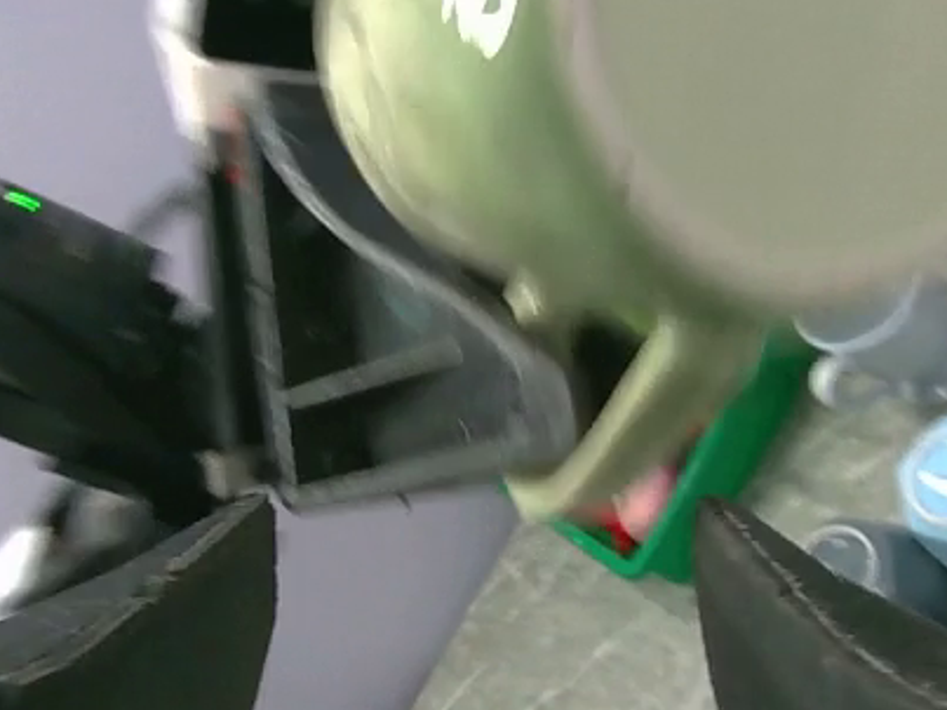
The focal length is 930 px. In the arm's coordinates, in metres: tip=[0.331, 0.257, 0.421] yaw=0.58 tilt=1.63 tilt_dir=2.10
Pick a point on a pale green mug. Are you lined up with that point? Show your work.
Pale green mug: pixel (694, 90)
Going straight down, the gripper lands: right of the image
Offset right in the image: about 0.070 m, ignoring height (the point only appears left of the landing spot because of the viewpoint)
Offset up in the image: about -0.001 m
Image right, in the arm's axes = (cos(yaw), sin(yaw)) = (cos(0.58), sin(0.58)) = (0.836, 0.548)
Image up, in the arm's axes = (-sin(yaw), cos(yaw)) = (-0.548, 0.836)
Move = offset right * image right + offset up * image up = 0.070 * (0.836, 0.548) + (-0.001) * (-0.548, 0.836) = (0.059, 0.038) m
Target = tip + move = (0.331, 0.257) + (0.059, 0.038) = (0.390, 0.295) m
Distance to move = sqrt(0.059^2 + 0.038^2) = 0.070 m
Lined up (within 0.02 m)? 0.070 >= 0.02, so no
